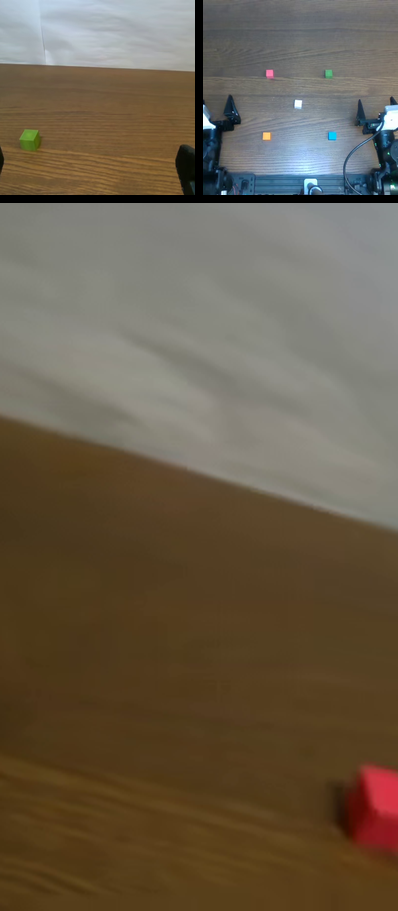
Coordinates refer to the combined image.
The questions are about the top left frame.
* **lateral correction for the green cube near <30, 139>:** left
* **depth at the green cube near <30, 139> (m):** 0.31
